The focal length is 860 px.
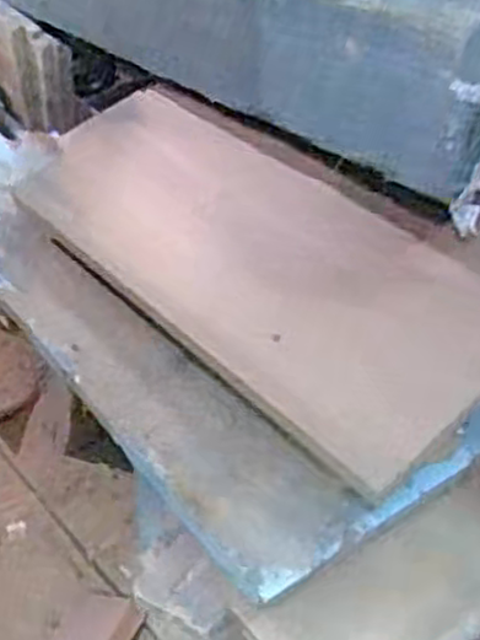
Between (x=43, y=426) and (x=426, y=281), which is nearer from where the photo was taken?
(x=426, y=281)

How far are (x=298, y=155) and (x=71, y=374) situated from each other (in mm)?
278

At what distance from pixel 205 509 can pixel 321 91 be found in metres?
0.32

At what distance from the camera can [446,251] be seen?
0.70m

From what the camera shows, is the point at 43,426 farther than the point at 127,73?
Yes

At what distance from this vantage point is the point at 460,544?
0.71 metres

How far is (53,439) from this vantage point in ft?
3.93

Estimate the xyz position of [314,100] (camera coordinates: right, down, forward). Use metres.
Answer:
(0.053, -0.160, 0.691)

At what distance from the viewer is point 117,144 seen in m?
0.87

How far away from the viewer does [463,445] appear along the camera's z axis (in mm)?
704

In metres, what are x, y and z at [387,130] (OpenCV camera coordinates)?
(0.102, -0.131, 0.660)

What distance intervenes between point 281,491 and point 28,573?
2.076 ft

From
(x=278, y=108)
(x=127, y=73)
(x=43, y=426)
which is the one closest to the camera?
(x=278, y=108)

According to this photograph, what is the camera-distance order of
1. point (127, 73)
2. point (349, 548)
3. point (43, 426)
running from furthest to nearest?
point (43, 426) > point (127, 73) > point (349, 548)

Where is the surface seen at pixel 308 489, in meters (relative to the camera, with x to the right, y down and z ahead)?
(0.053, 0.131, 0.662)

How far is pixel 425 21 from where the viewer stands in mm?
607

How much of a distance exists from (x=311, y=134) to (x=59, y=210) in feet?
0.77

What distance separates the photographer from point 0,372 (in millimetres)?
1239

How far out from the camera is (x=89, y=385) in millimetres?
723

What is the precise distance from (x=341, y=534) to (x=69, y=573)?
2.072 ft

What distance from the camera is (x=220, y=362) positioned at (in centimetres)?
66.0

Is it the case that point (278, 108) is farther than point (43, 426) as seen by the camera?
No

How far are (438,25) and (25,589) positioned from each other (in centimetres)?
88.3
